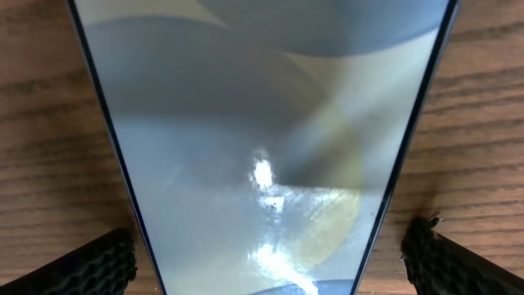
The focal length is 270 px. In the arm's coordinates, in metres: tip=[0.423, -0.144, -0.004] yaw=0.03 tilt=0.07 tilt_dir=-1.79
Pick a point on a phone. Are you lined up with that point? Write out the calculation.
Phone: at (260, 93)
Going straight down, the gripper lands at: (260, 242)
Offset right in the image: about 0.000 m
Offset up in the image: about 0.057 m
Image right, in the arm's axes = (cos(yaw), sin(yaw)) = (cos(0.03), sin(0.03)) = (1.000, 0.030)
Image up, in the arm's axes = (-sin(yaw), cos(yaw)) = (-0.030, 1.000)
Move = offset right * image right + offset up * image up = 0.000 * (1.000, 0.030) + 0.057 * (-0.030, 1.000) = (-0.002, 0.057) m
Target = tip + move = (0.423, -0.144) + (-0.002, 0.057) = (0.421, -0.087) m
Length of the move = sqrt((-0.002)^2 + 0.057^2) = 0.057 m
Lined up (within 0.02 m)? 0.057 >= 0.02, so no
